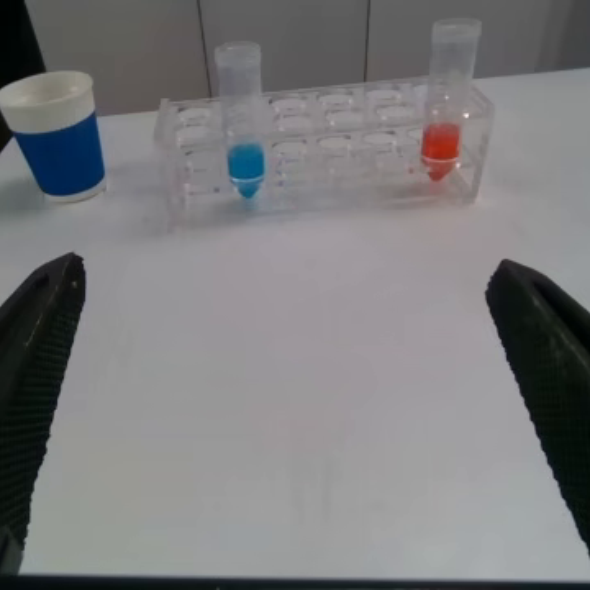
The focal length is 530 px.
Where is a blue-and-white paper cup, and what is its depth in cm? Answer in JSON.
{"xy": [46, 105], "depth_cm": 39.9}
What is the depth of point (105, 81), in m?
1.20
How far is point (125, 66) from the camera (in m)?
1.21
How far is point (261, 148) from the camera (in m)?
0.39
